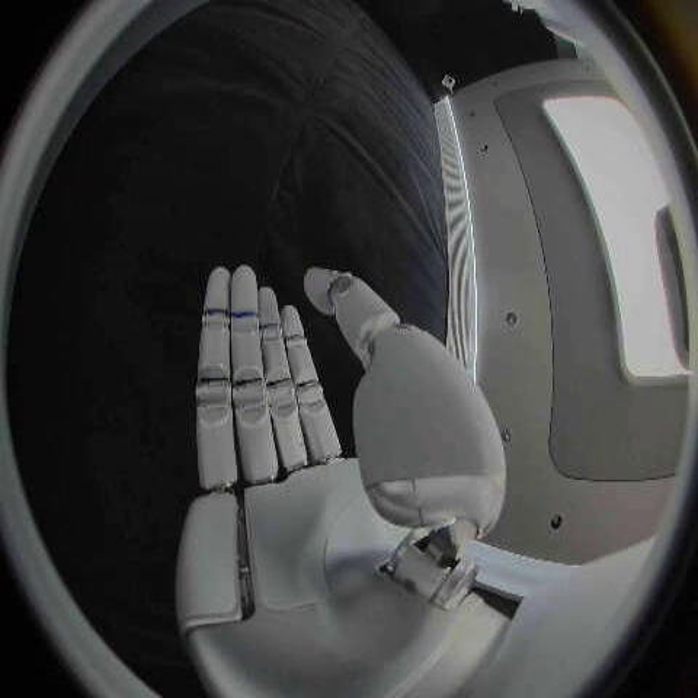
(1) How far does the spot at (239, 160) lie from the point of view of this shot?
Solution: Roughly 43.7 cm.
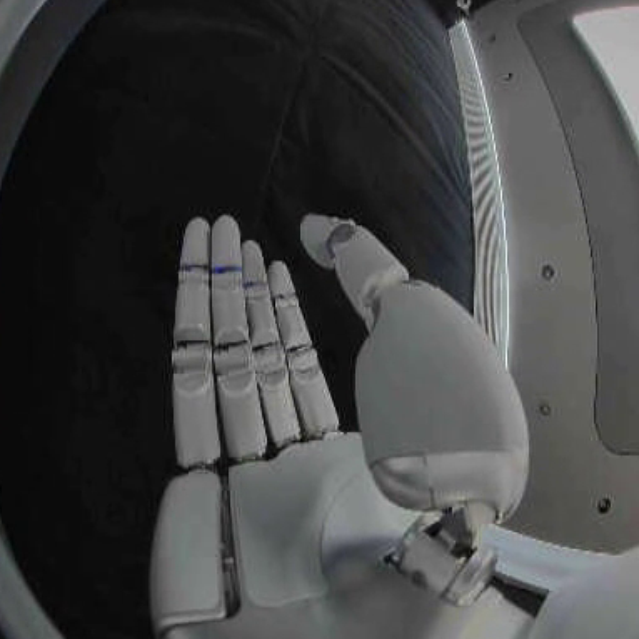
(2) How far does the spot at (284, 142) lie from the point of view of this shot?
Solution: Roughly 56.1 cm.
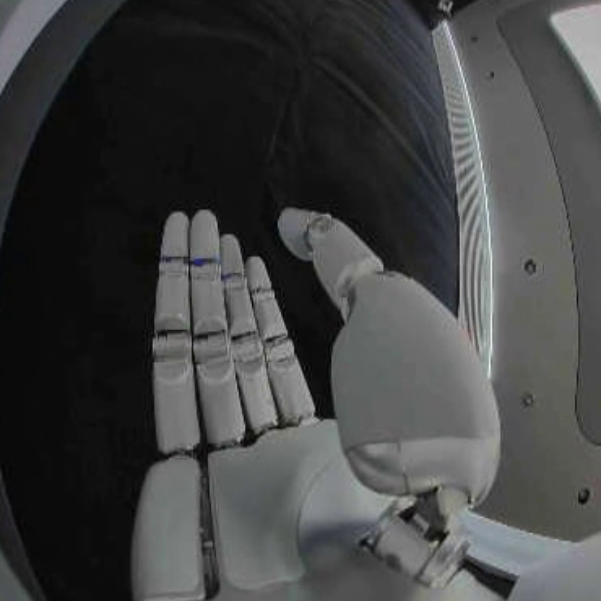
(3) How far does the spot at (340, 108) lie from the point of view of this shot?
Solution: Roughly 71.4 cm.
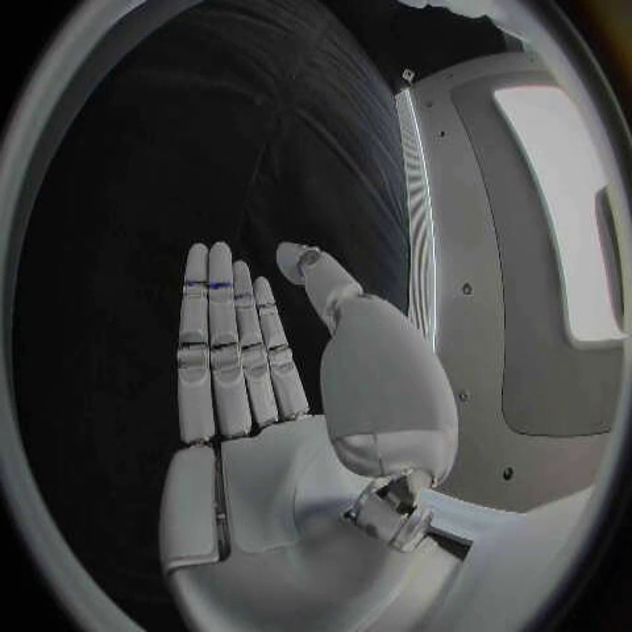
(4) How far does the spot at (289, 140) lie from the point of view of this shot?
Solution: Roughly 60.7 cm.
